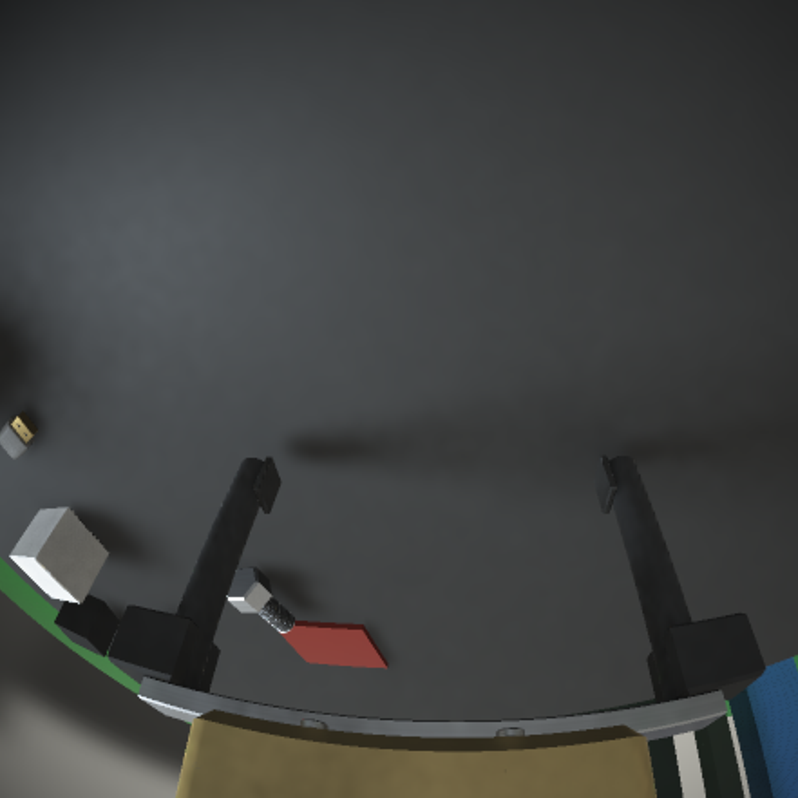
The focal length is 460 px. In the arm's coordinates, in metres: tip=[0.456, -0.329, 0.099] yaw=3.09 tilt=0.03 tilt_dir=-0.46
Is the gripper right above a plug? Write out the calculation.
Plug: pixel (17, 435)
Going straight down, the gripper lands at: (434, 454)
Offset right in the image ≈ -0.197 m
Offset up in the image ≈ 0.007 m
Image right, in the arm's axes = (cos(yaw), sin(yaw)) = (cos(3.09), sin(3.09)) = (-0.999, 0.052)
Image up, in the arm's axes = (-sin(yaw), cos(yaw)) = (-0.052, -0.999)
Move = offset right * image right + offset up * image up = -0.197 * (-0.999, 0.052) + 0.007 * (-0.052, -0.999) = (0.196, -0.017) m
Goal = tip + move = (0.456, -0.329) + (0.196, -0.017) = (0.652, -0.346) m
Length of the move = sqrt(0.196^2 + (-0.017)^2) = 0.197 m
Lined up (within 0.02 m)? 0.197 >= 0.02, so no
